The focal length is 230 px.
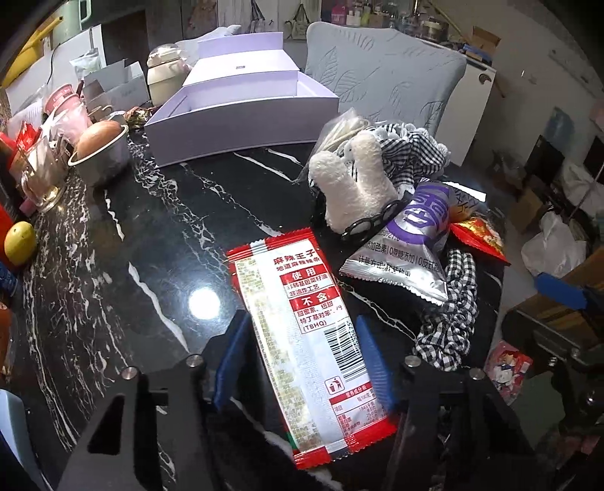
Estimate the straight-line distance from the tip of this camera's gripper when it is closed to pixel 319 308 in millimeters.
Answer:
16

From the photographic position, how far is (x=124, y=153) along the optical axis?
213mm

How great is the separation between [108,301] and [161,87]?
487mm

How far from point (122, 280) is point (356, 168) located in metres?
0.183

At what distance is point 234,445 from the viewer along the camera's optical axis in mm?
84

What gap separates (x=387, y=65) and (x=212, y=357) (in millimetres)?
665

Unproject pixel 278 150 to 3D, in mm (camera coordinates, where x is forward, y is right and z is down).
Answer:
(240, -26, -118)

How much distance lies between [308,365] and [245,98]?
1.472 ft

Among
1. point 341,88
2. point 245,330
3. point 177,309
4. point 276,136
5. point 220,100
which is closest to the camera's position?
point 245,330

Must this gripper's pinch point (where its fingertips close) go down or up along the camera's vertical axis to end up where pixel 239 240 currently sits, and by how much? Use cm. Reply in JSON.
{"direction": "up", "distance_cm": 4.5}

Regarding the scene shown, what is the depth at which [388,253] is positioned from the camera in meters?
0.124

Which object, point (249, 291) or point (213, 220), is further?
point (213, 220)

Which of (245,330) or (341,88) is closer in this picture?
(245,330)

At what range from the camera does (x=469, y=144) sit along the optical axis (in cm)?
106.8

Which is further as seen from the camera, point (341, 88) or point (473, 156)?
point (473, 156)

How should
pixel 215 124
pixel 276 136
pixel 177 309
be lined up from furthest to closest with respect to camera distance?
pixel 276 136
pixel 215 124
pixel 177 309

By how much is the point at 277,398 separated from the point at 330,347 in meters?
0.037

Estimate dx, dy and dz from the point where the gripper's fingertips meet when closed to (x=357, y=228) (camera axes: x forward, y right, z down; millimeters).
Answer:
(10, 35, -51)

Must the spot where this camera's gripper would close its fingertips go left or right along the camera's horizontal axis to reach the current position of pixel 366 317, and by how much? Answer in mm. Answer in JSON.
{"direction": "right", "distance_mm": 33}

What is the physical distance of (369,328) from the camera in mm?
101

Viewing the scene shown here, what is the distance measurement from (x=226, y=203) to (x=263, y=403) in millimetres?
153

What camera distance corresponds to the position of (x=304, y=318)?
0.116m

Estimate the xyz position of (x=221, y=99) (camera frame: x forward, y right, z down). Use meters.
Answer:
(0.347, -0.150, -0.294)

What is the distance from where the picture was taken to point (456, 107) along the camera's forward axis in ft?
3.184

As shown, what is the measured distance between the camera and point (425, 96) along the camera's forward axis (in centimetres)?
39.1

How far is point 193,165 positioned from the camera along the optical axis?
0.733ft

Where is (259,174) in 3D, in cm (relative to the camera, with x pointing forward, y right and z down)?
(21.0, -3.9, -7.7)
